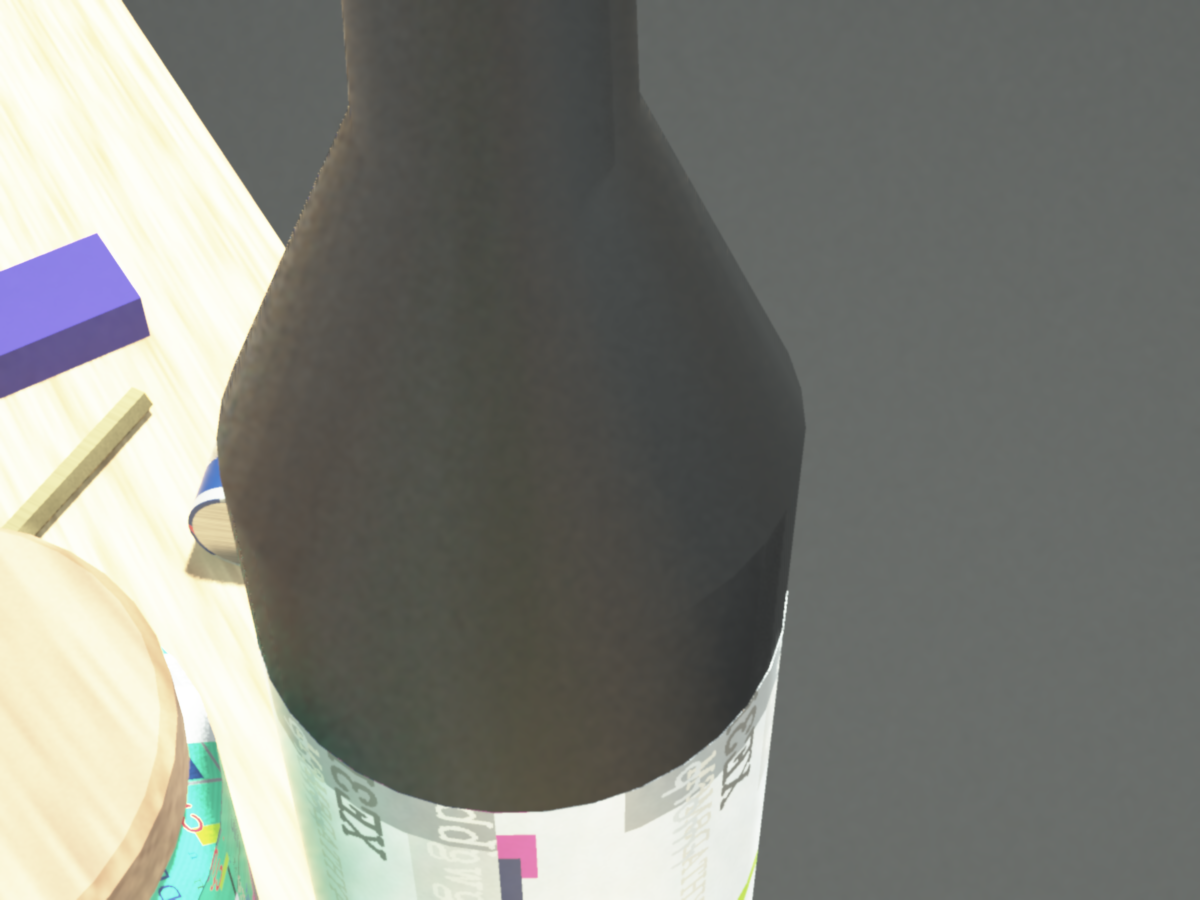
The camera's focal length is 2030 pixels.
Relative to the camera, pixel <164, 737> sits at a depth of 274 millimeters.
The distance from the camera to pixel <674, 706> is 258 millimeters.
The range offset of pixel <748, 725> beyond pixel <630, 568> is 45 millimeters.
The distance between the lens and pixel <170, 790> is 272 millimeters.
